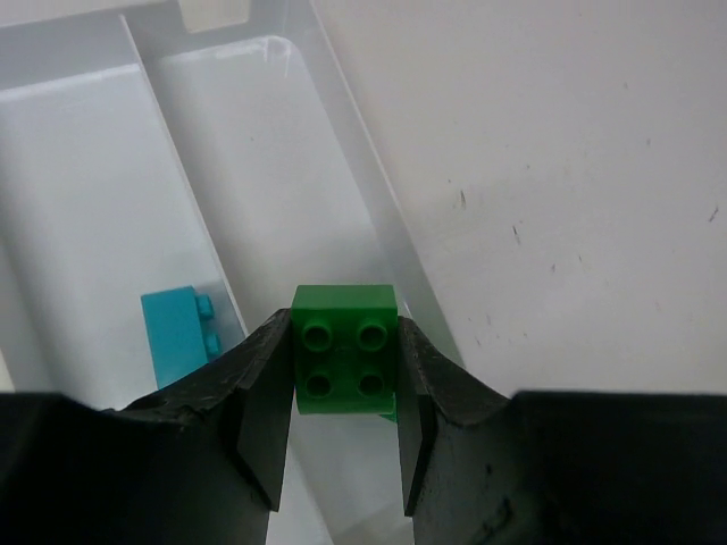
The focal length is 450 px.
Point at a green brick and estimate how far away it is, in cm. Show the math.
Position in the image: (344, 324)
Edges: (344, 285), (344, 412)
Size in the image = 412 - 285 = 127 px
Physical size ≈ 4.1 cm
Depth = focal length * physical size / size in the image = 450 * 4.1 / 127 = 14.5 cm
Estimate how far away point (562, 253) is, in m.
0.255
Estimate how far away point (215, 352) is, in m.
0.175
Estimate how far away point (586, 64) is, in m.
0.283
